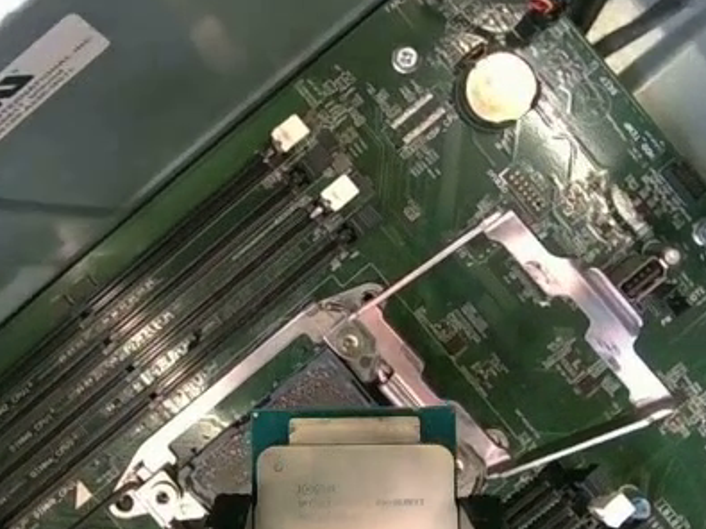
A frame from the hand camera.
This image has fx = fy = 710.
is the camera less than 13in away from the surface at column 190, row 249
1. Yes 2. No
1.

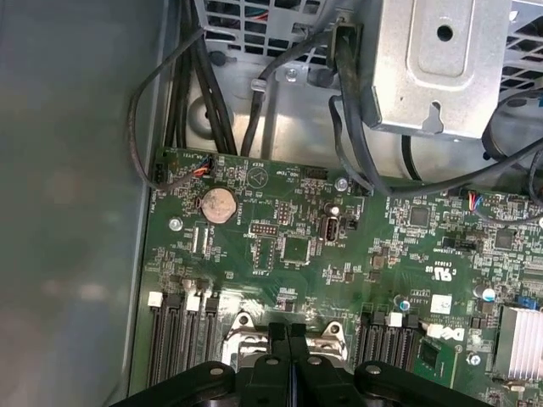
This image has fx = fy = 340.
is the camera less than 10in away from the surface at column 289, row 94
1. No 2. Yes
2.

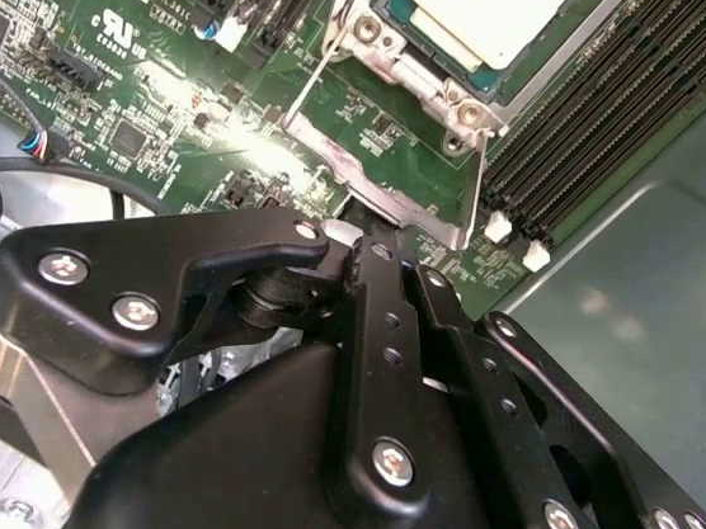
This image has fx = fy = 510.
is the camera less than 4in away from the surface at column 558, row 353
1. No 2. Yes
1.

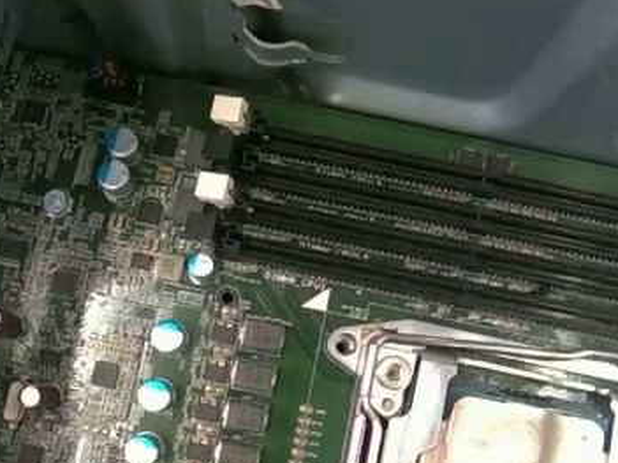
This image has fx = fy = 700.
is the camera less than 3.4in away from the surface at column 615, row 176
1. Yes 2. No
2.

